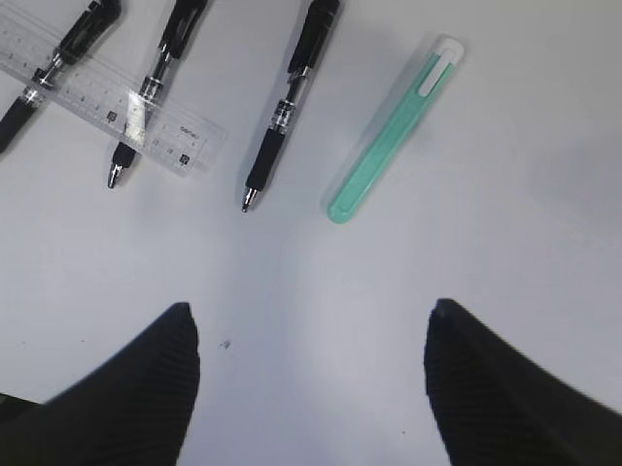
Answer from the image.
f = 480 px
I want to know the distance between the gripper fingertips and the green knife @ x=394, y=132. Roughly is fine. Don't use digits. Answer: one hundred eighty-eight millimetres
